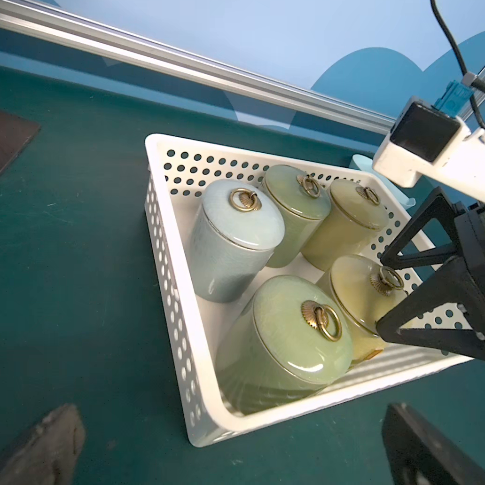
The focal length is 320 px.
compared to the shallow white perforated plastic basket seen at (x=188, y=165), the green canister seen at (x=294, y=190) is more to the right in this shot.
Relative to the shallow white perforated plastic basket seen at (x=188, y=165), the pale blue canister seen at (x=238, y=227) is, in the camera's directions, 52 millimetres to the right, 62 millimetres down and 83 millimetres back.
